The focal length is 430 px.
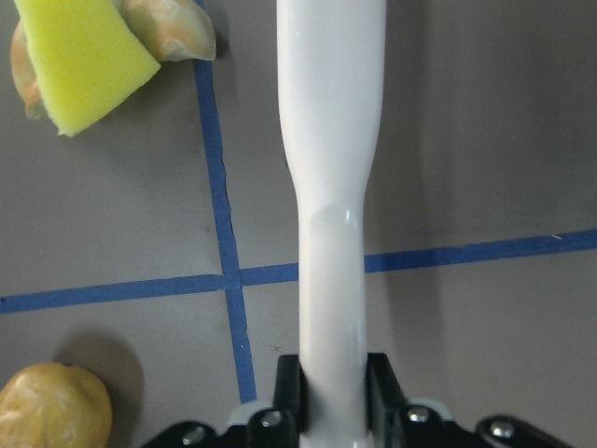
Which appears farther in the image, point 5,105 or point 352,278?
point 5,105

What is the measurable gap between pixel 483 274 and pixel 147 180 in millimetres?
192

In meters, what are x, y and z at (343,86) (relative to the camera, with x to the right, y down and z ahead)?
(0.015, -0.048, 0.149)

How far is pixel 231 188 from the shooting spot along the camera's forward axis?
0.239 m

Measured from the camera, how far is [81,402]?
0.726ft

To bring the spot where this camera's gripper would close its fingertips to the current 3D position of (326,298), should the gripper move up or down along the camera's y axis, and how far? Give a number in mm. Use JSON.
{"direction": "up", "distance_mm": 33}

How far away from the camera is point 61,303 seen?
0.254 m

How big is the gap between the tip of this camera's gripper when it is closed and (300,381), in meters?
0.021

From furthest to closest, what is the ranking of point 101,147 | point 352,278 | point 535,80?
1. point 101,147
2. point 535,80
3. point 352,278

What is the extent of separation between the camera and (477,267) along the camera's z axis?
0.234 m

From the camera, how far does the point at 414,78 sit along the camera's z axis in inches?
8.86

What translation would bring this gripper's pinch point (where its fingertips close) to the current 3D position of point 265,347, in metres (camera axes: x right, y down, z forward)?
(-0.032, 0.012, 0.088)

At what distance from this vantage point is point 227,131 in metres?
0.235

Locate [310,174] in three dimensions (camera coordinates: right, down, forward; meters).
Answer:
(0.004, -0.018, 0.154)

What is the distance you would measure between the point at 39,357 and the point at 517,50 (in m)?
0.318

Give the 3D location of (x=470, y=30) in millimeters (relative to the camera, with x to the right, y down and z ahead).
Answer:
(87, -100, 220)

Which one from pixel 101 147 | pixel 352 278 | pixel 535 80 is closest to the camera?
pixel 352 278

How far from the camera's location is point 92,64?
19.2cm

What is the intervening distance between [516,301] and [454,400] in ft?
0.217

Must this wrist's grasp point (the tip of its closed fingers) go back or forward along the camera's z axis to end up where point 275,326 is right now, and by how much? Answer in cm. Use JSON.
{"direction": "forward", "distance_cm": 8.6}

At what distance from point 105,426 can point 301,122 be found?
199mm

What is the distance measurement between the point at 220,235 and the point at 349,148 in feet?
0.374

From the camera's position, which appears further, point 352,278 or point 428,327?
point 428,327

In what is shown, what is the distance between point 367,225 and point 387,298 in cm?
4.2

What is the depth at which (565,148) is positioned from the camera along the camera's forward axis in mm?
224

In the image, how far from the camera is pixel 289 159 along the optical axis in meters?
0.162
